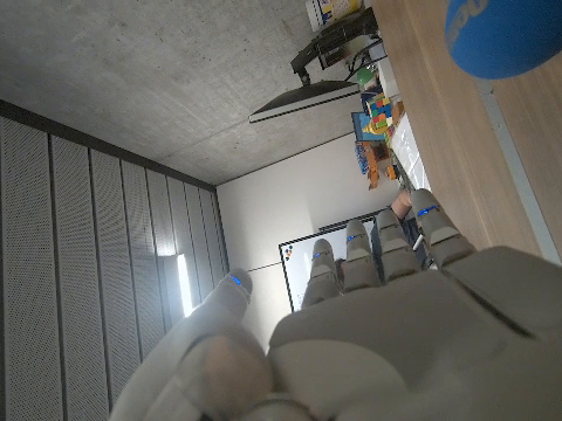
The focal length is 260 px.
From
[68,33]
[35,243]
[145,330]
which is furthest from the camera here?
[145,330]

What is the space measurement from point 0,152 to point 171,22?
3.017 ft

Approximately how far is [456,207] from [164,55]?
4.351ft

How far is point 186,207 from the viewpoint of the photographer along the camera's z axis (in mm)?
2231

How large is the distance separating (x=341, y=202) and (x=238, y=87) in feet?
4.07

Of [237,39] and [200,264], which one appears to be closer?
[237,39]

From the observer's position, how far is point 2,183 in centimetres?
115.6

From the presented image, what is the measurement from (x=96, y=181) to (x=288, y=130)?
1.32m

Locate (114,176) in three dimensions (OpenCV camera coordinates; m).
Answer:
(-1.048, -0.196, 1.666)

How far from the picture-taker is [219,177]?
2570mm

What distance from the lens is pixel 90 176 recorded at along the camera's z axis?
1.53m

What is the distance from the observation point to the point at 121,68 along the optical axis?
122.8 cm

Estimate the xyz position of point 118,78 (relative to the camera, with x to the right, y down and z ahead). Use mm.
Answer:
(-768, -571, 1277)

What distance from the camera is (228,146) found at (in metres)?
2.09

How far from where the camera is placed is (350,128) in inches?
88.85

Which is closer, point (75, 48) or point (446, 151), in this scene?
point (446, 151)

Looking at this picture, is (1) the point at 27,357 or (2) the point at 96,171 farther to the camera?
(2) the point at 96,171

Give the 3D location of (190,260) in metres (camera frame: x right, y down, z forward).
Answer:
(-0.727, 0.372, 2.084)

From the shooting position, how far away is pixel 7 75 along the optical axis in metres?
1.14

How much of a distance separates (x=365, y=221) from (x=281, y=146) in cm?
94.0

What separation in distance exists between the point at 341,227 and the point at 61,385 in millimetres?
1734

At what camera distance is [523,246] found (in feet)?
0.70

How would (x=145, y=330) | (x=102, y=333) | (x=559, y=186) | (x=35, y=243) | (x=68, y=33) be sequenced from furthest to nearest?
1. (x=145, y=330)
2. (x=102, y=333)
3. (x=35, y=243)
4. (x=68, y=33)
5. (x=559, y=186)
